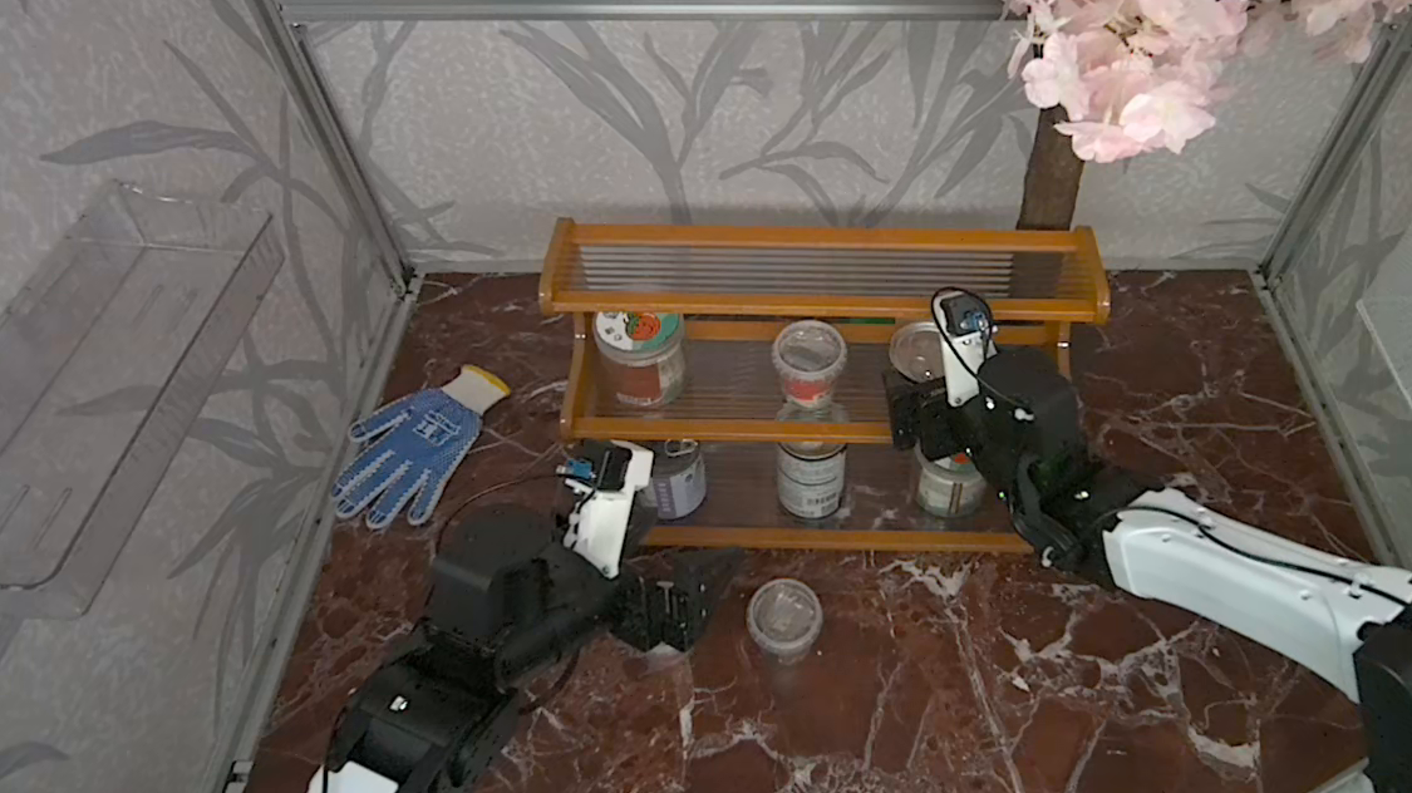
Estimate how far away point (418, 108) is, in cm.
108.2
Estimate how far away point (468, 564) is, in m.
0.543
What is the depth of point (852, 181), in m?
1.177
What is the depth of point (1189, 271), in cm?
124.3
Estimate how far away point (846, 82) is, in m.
1.071
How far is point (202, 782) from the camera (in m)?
0.873
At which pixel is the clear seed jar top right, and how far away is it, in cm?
(786, 616), 86.5 cm
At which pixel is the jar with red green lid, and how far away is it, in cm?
(643, 351), 84.3 cm
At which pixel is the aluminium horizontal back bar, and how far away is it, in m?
(310, 1), 0.950 m
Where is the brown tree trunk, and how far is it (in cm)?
(1052, 185), 90.3 cm
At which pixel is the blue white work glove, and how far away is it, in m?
(412, 446), 1.055 m
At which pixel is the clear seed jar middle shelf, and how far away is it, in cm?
(808, 354), 86.8 cm
